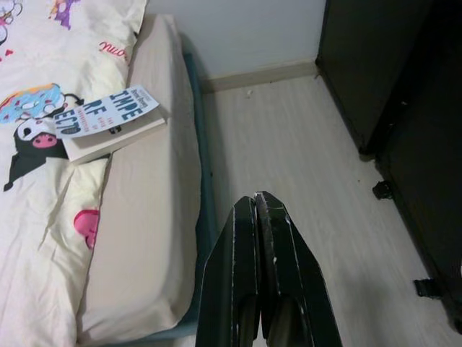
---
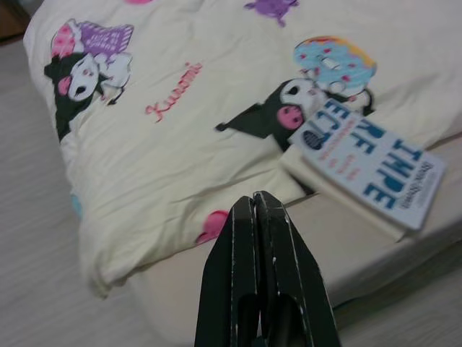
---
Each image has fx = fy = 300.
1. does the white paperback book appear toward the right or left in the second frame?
Right.
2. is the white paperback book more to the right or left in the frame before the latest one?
Left.
